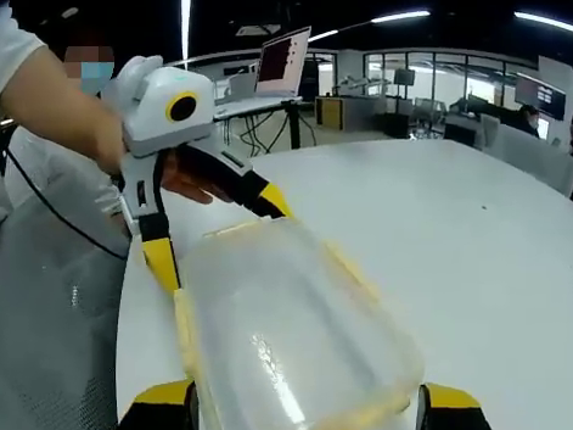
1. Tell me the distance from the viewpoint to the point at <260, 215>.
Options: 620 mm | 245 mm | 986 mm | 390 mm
245 mm
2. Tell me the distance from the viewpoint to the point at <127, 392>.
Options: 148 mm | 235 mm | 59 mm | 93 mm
148 mm
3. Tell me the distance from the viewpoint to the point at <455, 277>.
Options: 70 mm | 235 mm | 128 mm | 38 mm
235 mm
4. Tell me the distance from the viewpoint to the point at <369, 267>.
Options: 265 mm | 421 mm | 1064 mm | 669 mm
265 mm
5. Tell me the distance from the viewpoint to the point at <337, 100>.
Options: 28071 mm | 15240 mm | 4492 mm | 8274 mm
4492 mm
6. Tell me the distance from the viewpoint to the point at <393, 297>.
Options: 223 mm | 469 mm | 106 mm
223 mm
